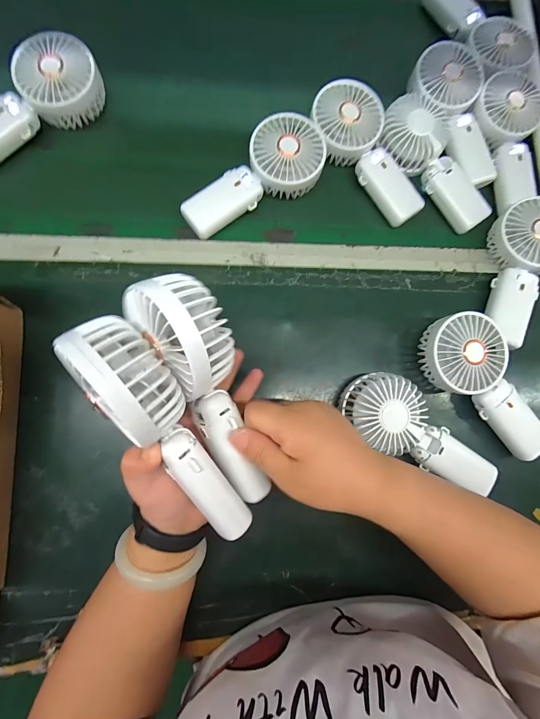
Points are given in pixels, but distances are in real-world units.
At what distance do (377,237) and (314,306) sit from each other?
5.57 inches

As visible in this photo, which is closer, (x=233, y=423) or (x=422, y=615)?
(x=233, y=423)

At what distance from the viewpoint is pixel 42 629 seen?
1.007 feet

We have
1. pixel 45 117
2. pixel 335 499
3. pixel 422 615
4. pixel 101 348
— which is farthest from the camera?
pixel 45 117

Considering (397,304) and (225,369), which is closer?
(225,369)

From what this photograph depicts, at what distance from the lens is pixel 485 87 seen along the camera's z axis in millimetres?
408

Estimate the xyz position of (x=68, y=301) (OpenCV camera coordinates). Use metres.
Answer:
(-0.217, -0.063, 0.347)

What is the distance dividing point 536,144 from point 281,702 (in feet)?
2.10

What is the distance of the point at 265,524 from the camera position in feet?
1.12

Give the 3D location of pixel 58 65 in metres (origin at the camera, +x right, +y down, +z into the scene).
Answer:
(-0.231, -0.322, 0.351)

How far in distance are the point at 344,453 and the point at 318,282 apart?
0.727 ft

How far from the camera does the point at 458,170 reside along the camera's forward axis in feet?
1.31

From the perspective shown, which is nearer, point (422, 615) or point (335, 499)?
point (335, 499)

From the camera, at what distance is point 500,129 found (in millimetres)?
405

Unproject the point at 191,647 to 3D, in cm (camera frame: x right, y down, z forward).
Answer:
(-7.8, 28.6, 31.9)

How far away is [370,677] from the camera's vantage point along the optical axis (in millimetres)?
193

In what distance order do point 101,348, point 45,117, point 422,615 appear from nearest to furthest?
point 101,348 < point 422,615 < point 45,117

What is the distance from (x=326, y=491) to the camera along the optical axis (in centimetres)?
22.2

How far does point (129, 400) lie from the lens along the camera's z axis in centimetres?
18.0

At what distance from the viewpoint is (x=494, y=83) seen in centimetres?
40.6

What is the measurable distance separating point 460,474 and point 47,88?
0.62 meters

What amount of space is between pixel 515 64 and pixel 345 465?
0.57 m

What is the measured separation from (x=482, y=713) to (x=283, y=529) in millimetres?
195
